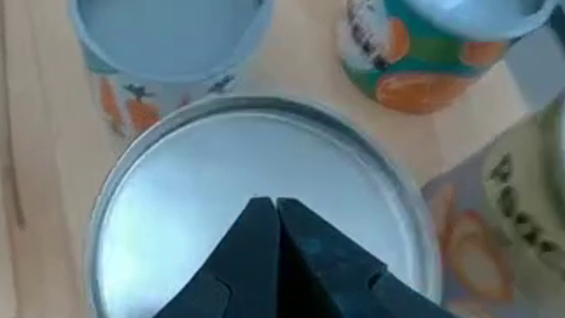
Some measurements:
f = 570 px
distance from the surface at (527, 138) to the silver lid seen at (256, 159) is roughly 0.075 m
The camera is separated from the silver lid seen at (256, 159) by 0.121 m.
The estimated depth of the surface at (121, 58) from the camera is 0.170 m.
